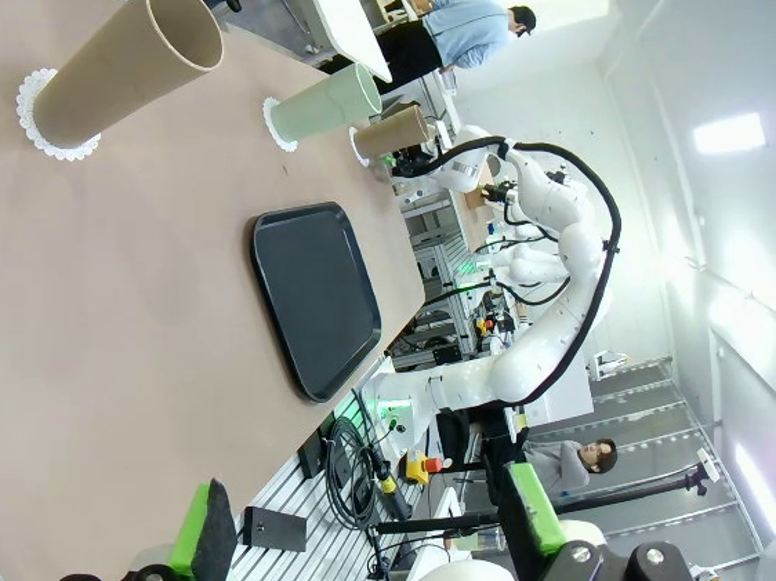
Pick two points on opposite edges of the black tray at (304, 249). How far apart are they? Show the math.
True size ≈ 26.5 cm
Opposite edges: (290, 210), (346, 377)
Apparent size = sqrt((346 - 290)^2 + (377 - 210)^2) = 176 px
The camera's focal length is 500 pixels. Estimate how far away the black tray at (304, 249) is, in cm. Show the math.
Distance from the camera = focal length * true size / apparent size = 500 * 26.5 / 176 = 75.3 cm
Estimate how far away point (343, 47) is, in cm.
122.2
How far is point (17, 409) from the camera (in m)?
0.296
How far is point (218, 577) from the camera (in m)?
0.109
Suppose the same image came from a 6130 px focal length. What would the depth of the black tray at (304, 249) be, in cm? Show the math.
Distance from the camera = focal length * true size / apparent size = 6130 * 26.5 / 176 = 923.0 cm
